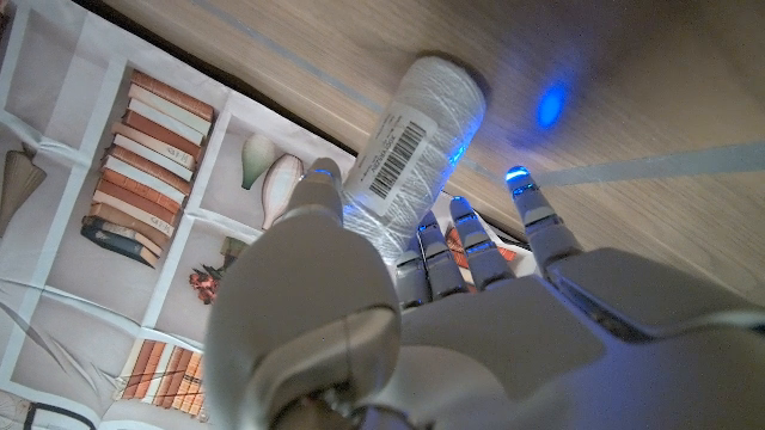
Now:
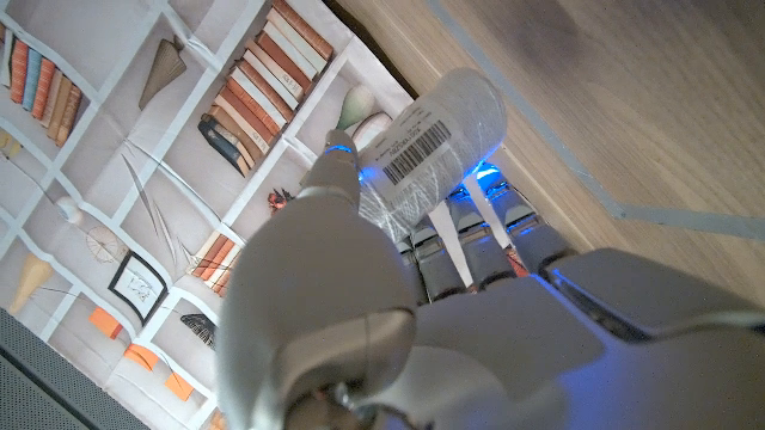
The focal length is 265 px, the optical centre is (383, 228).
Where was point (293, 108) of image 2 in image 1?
[188, 179]
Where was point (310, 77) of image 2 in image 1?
[197, 142]
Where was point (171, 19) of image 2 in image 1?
[13, 126]
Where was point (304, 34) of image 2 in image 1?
[177, 101]
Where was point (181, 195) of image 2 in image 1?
[82, 315]
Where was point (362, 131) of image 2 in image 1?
[272, 179]
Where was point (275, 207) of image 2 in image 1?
[201, 287]
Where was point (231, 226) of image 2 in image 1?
[155, 326]
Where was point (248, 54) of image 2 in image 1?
[118, 138]
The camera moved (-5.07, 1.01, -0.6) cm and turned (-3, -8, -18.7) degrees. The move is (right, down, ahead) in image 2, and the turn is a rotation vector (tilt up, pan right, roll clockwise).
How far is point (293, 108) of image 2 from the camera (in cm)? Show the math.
In image 1: (188, 179)
Lens distortion: small, but non-square pixels can throw off triangulation
Depth by eye ≈ 44.8 cm
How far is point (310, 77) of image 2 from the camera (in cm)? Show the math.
In image 1: (197, 142)
Lens distortion: small, but non-square pixels can throw off triangulation
Depth by eye ≈ 43.9 cm
